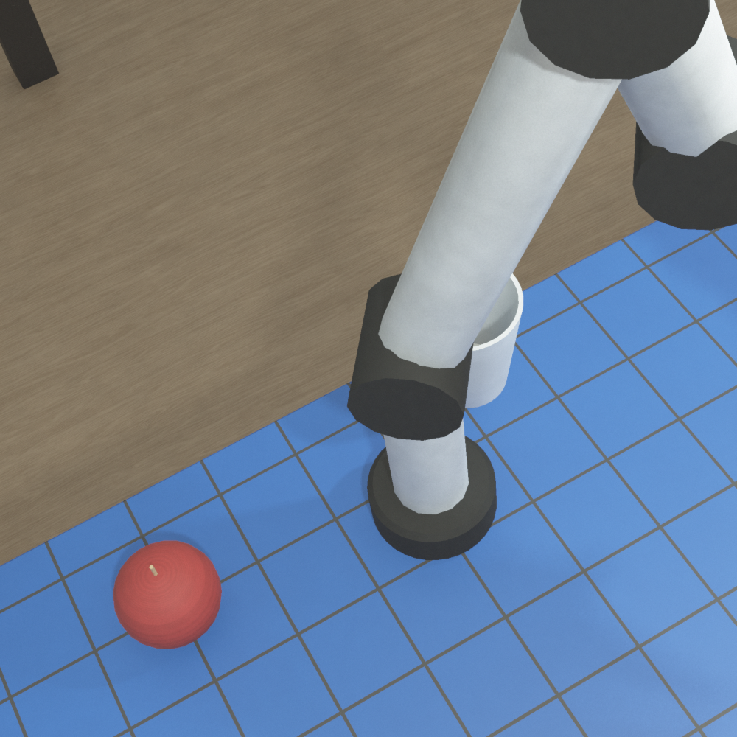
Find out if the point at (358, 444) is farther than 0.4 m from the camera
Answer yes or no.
yes
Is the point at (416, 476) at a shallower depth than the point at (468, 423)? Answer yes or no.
yes
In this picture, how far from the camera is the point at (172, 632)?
0.766 m.
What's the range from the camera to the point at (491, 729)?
Close to 0.756 m.
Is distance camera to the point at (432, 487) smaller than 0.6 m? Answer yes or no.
no
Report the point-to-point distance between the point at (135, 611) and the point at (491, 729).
Somewhere around 0.226 m.
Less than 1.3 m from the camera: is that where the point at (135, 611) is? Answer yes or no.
yes
